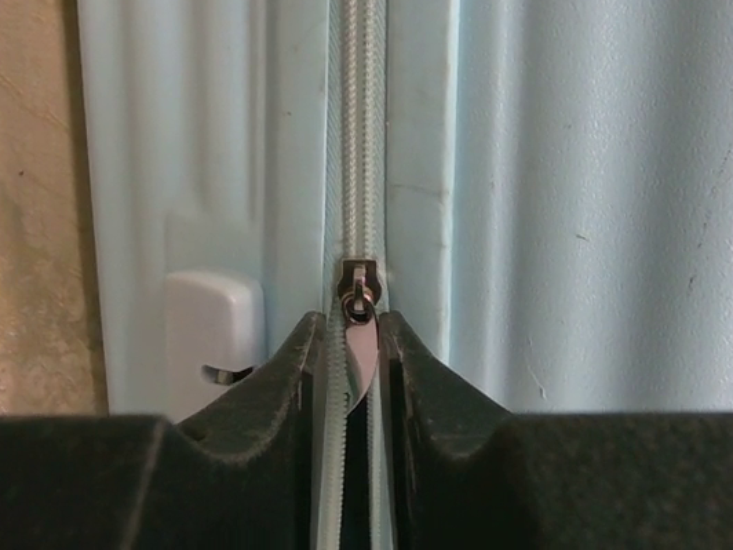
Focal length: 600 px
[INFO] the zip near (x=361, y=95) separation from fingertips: 5.7 cm
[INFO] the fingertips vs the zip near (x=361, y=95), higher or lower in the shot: lower
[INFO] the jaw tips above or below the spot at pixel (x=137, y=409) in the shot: above
